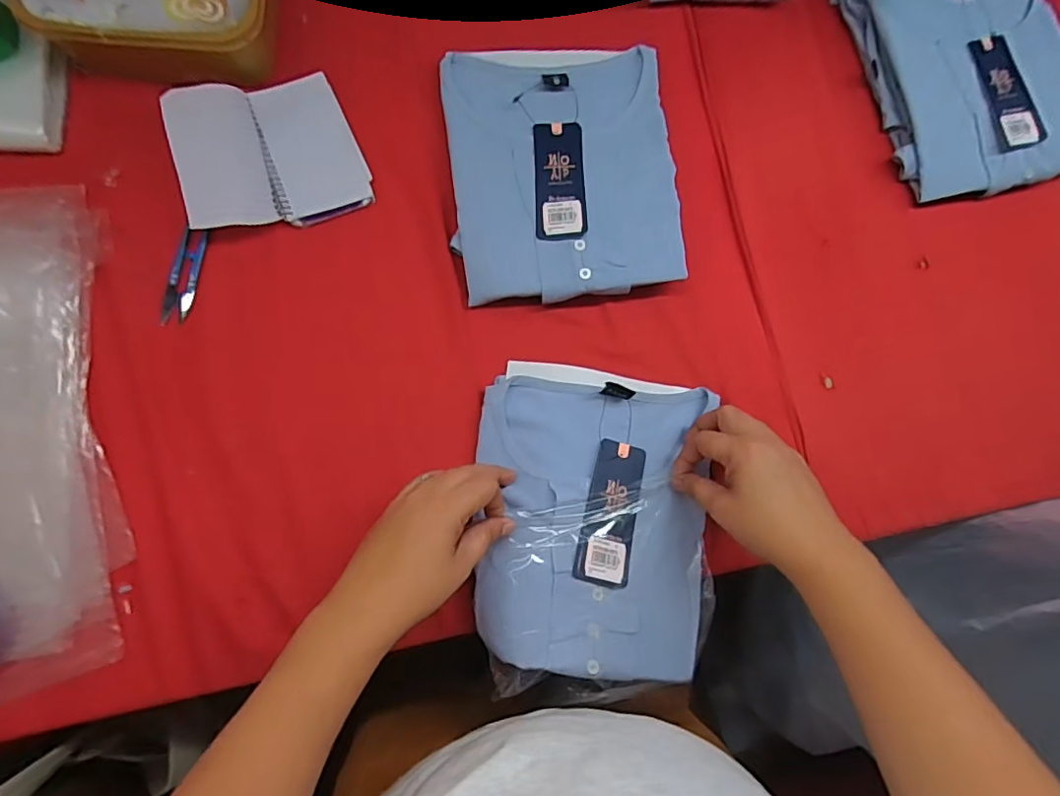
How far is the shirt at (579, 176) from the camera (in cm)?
53.1
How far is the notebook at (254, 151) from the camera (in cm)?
50.9
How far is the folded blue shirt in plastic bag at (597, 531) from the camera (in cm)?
47.8
